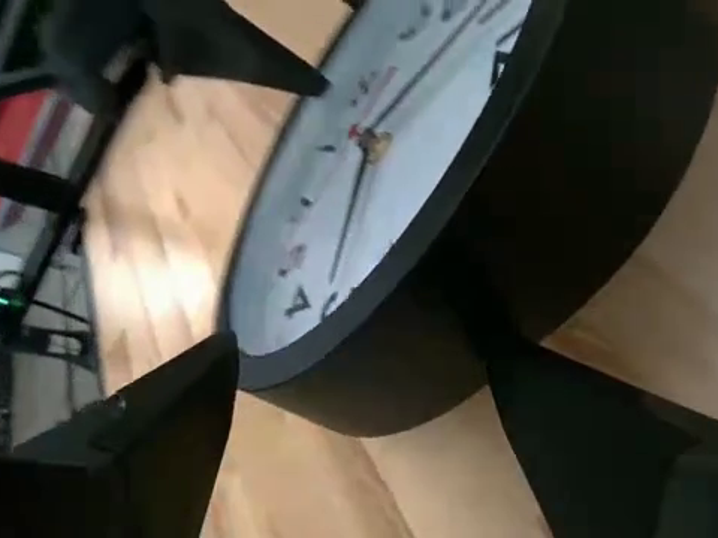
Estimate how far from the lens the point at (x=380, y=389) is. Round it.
~11cm
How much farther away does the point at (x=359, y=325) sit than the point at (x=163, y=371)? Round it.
~2cm
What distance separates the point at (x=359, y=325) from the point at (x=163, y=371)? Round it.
~4cm
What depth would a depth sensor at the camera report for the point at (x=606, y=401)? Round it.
~7cm
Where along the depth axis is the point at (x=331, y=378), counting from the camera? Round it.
~11cm
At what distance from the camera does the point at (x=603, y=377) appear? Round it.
~8cm
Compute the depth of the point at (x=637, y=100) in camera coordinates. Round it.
~9cm
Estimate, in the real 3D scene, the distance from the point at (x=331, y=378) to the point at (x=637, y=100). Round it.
~8cm
